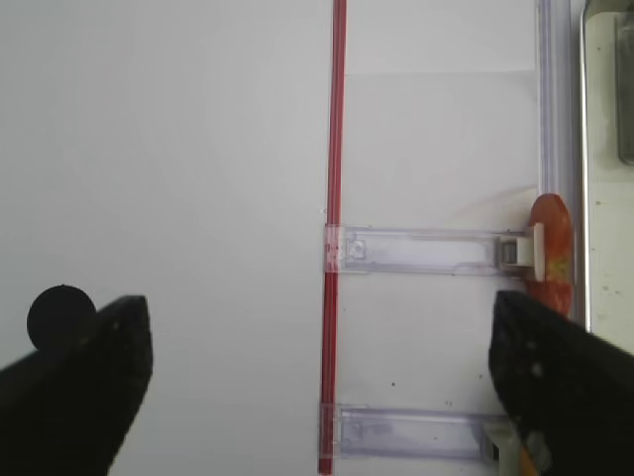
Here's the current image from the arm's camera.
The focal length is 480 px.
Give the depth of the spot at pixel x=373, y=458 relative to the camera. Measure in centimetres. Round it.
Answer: Roughly 37 centimetres.
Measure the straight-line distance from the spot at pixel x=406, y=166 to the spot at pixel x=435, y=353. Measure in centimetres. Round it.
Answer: Roughly 15 centimetres.
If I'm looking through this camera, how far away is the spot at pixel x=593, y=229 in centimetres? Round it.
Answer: Roughly 37 centimetres.
